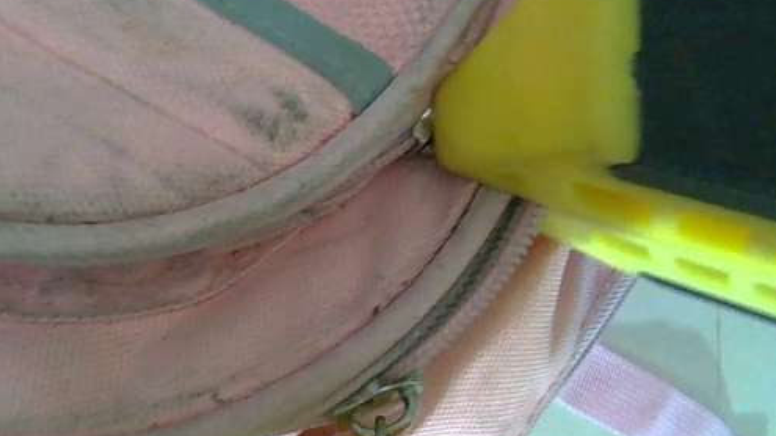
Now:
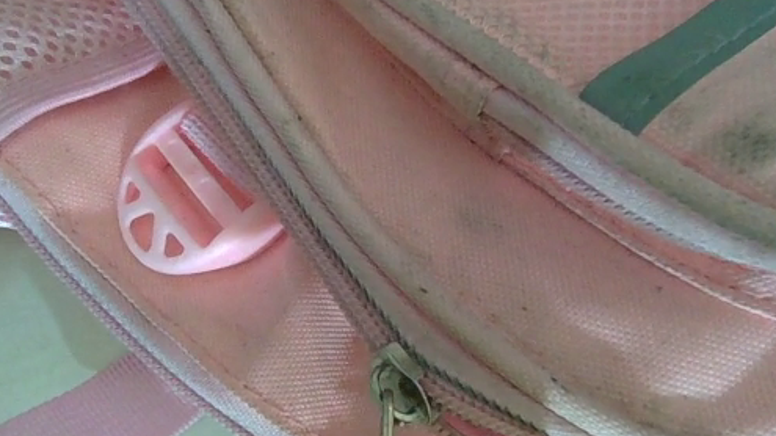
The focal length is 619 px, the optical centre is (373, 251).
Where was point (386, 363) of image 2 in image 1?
moved
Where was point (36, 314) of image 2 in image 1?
out of view
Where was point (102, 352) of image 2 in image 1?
out of view
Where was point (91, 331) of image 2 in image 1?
out of view
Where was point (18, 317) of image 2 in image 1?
out of view
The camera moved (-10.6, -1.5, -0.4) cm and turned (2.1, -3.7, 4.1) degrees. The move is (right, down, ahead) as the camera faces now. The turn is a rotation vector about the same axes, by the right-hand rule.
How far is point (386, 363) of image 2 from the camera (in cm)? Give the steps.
Same point in image 1: it moved, so can't triangulate
Depth by eye: about 9.6 cm
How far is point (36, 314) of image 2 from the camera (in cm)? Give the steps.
Same point in image 1: out of view, so can't triangulate
Depth by eye: about 15.2 cm
